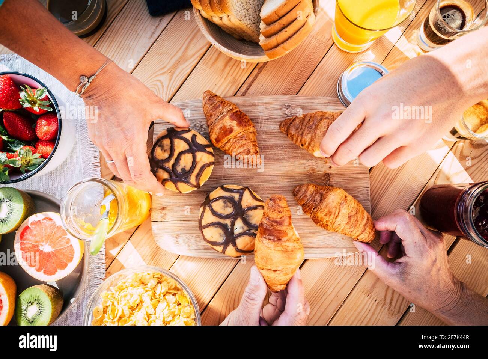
Measured in 3D, the distance from the bowl of corn flakes seen at x=142, y=300 to the chocolate-drizzled pastry seen at x=231, y=219 is 15 cm.
Seen from the camera, the chocolate-drizzled pastry seen at x=231, y=219 lies at a depth of 45 cm.
In the real scene, the glass bowl seen at x=127, y=273 and the spot at pixel x=373, y=308 are separated by 34 cm, point to point.
The croissant seen at x=277, y=244 and the spot at pixel x=373, y=308 differ in depth, and the closer of them is the croissant seen at x=277, y=244.
The glass bowl seen at x=127, y=273 lies at roughly 48 cm from the camera.
